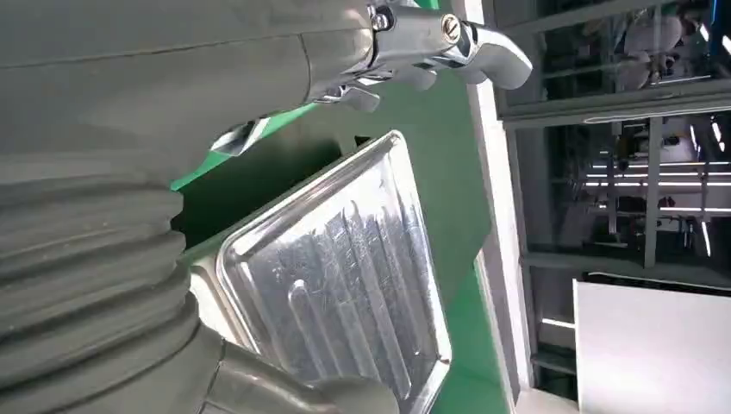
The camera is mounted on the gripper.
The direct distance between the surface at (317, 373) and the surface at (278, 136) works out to 214 millimeters.
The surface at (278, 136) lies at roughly 348 millimeters from the camera.
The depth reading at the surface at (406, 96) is 532 millimeters.
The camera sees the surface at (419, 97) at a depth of 563 millimeters.
